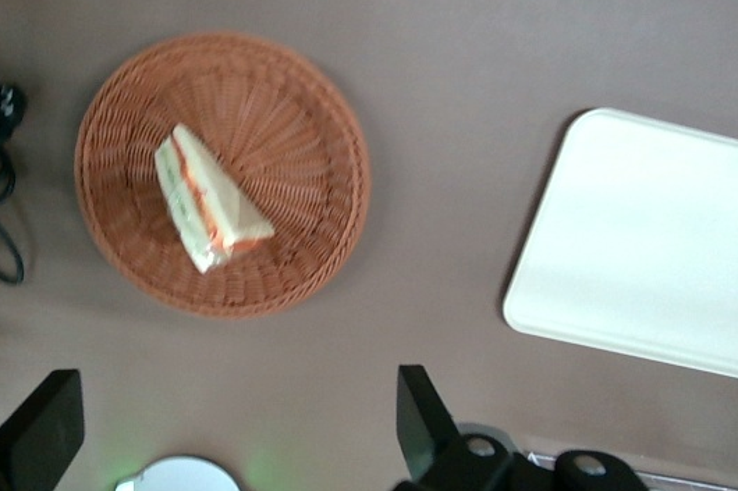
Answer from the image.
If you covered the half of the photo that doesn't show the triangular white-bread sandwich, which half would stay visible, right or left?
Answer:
Left
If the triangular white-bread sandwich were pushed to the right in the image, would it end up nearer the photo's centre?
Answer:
Yes
